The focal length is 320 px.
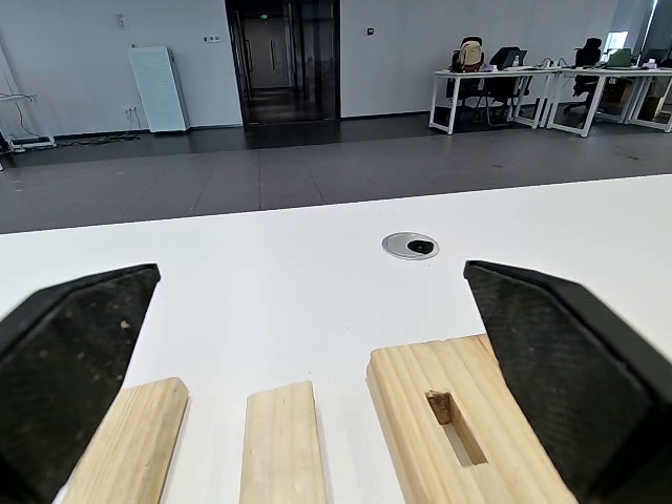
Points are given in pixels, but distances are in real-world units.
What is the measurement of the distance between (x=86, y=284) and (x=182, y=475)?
141 mm

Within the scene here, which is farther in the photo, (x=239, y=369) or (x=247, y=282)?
(x=247, y=282)

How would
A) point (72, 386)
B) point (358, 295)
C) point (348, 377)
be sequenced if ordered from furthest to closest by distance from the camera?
point (358, 295) > point (348, 377) > point (72, 386)

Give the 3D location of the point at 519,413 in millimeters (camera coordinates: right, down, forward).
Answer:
(96, 77, 162)

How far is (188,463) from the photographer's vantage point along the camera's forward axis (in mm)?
168

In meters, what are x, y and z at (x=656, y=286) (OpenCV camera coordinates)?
(0.304, 0.022, 0.294)

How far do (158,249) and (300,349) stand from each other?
25.3 centimetres

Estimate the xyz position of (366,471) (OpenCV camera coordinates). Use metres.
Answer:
(0.018, 0.106, 0.161)

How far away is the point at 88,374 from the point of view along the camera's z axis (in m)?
0.07

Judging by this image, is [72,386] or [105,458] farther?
[105,458]

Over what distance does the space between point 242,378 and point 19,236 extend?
1.433 feet

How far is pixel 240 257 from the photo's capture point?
0.36 metres

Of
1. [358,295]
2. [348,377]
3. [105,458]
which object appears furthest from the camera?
[358,295]

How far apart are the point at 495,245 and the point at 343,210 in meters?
0.21

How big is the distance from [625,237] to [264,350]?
436mm

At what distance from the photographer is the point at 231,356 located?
233 millimetres

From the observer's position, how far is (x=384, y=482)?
0.16 metres

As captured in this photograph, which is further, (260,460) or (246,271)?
(246,271)

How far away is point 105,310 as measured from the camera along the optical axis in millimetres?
74

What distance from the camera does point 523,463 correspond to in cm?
14.1

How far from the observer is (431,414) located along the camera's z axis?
163 millimetres

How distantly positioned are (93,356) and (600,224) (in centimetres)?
53.1

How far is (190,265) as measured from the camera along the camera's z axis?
0.35 meters
